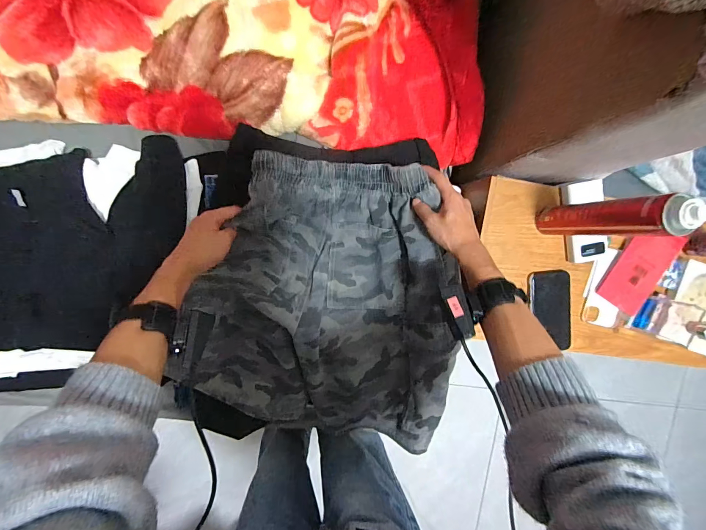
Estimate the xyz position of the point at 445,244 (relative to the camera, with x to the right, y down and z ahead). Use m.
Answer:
(0.132, -0.030, 0.476)

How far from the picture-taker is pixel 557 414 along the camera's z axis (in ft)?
1.01

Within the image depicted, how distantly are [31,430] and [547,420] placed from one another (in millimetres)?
423

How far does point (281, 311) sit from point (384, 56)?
0.54 meters

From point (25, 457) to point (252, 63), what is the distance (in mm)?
630

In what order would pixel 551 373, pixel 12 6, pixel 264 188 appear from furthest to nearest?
pixel 12 6, pixel 264 188, pixel 551 373

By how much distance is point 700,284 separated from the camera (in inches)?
26.01

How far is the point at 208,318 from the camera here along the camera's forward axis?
59.5cm

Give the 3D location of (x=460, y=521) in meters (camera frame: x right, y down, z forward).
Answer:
(0.454, 1.081, 1.411)

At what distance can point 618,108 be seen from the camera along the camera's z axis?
14.85 inches

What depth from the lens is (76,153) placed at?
649 millimetres

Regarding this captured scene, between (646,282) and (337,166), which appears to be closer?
(337,166)

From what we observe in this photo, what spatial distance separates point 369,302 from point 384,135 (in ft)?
1.14

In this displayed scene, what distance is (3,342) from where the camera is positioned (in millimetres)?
563

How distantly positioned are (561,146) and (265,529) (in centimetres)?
78.3

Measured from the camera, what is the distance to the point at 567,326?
2.090 ft

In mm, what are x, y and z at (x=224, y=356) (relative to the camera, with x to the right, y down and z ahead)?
(-233, 166, 608)

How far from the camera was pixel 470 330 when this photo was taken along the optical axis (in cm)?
42.2

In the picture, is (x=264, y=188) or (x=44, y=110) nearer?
(x=264, y=188)

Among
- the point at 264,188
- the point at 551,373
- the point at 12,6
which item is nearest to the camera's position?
the point at 551,373

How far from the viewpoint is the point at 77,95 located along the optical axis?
24.06 inches

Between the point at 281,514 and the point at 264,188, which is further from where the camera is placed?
the point at 281,514

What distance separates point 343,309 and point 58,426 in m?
0.43
